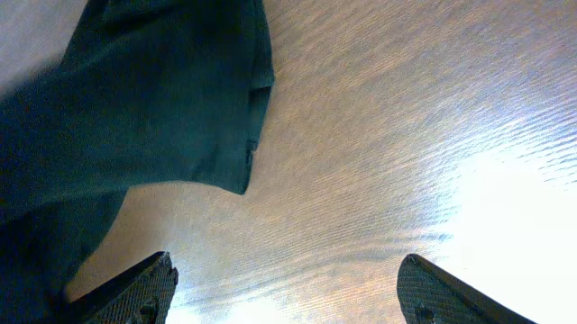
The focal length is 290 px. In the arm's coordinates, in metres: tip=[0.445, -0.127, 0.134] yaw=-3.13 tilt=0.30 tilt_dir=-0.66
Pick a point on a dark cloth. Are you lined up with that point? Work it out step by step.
Dark cloth: at (141, 115)
Where the gripper would land: (329, 163)
Error right in the picture ≈ -0.159 m
Error up in the picture ≈ 0.034 m
Picture right, in the arm's axes = (cos(yaw), sin(yaw)) = (cos(-3.13), sin(-3.13)) = (-1.000, -0.012)
Picture up, in the arm's axes = (-sin(yaw), cos(yaw)) = (0.012, -1.000)
Move = error right × picture right + error up × picture up = -0.159 × (-1.000, -0.012) + 0.034 × (0.012, -1.000) = (0.159, -0.032) m
Target = tip + move = (0.445, -0.127) + (0.159, -0.032) = (0.604, -0.159) m
Distance to move = √(0.159² + (-0.032)²) = 0.162 m
Lined up (within 0.02 m)? 0.162 ≥ 0.02, so no
